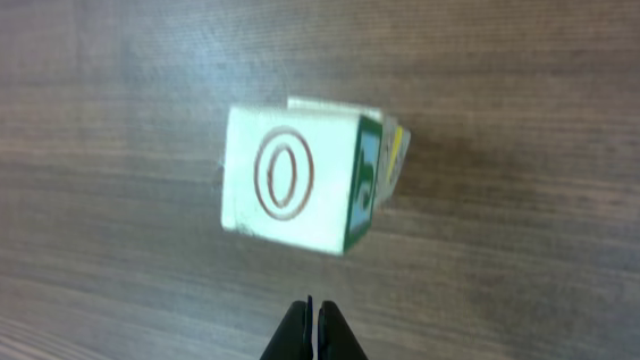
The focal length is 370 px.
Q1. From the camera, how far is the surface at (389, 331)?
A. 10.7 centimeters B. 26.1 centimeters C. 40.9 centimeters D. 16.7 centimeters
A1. D

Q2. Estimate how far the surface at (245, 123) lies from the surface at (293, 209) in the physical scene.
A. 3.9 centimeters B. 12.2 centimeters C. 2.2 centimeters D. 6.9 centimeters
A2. C

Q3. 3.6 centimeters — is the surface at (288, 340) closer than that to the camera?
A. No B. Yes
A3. A

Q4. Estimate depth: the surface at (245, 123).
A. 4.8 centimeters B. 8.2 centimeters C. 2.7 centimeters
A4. B

